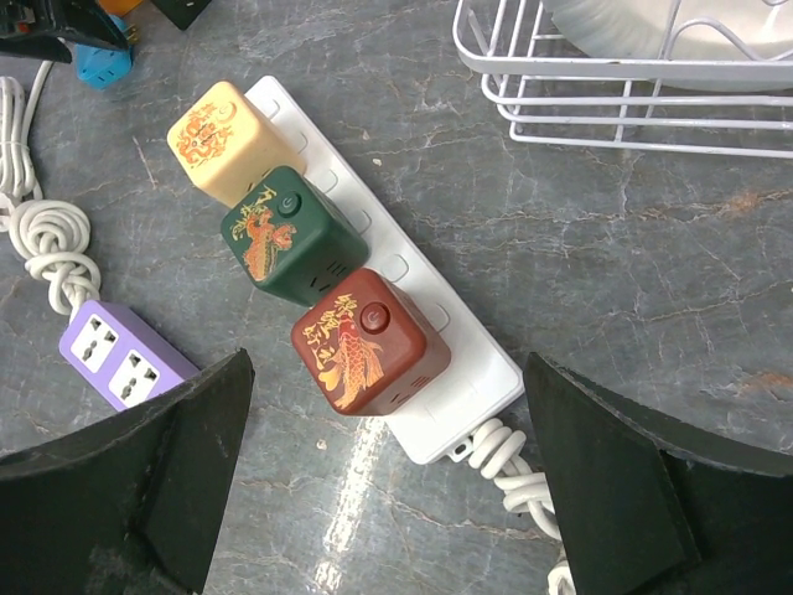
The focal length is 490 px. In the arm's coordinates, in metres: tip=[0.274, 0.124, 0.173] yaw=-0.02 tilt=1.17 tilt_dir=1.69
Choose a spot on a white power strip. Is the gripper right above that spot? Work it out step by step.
White power strip: at (480, 383)
Going straight down, the gripper lands at: (467, 397)
Error right in the image: about 0.008 m
Error up in the image: about 0.007 m
Image right, in the arm's axes = (cos(yaw), sin(yaw)) = (cos(-0.02), sin(-0.02)) = (1.000, -0.020)
Image up, in the arm's axes = (-sin(yaw), cos(yaw)) = (0.020, 1.000)
Move = error right * image right + error up * image up = 0.008 * (1.000, -0.020) + 0.007 * (0.020, 1.000) = (0.008, 0.007) m
Goal = tip + move = (0.274, 0.124) + (0.008, 0.007) = (0.282, 0.131) m
Distance to move = sqrt(0.008^2 + 0.007^2) = 0.011 m
Lined up (within 0.02 m)? 0.011 < 0.02, so yes
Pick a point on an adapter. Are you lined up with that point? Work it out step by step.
Adapter: at (119, 353)
Going straight down, the gripper lands at: (467, 397)
Error right in the image: about -0.251 m
Error up in the image: about 0.040 m
Image right, in the arm's axes = (cos(yaw), sin(yaw)) = (cos(-0.02), sin(-0.02)) = (1.000, -0.020)
Image up, in the arm's axes = (-sin(yaw), cos(yaw)) = (0.020, 1.000)
Move = error right * image right + error up * image up = -0.251 * (1.000, -0.020) + 0.040 * (0.020, 1.000) = (-0.250, 0.045) m
Goal = tip + move = (0.274, 0.124) + (-0.250, 0.045) = (0.024, 0.169) m
Distance to move = sqrt((-0.250)^2 + 0.045^2) = 0.254 m
Lined up (within 0.02 m)? 0.254 >= 0.02, so no
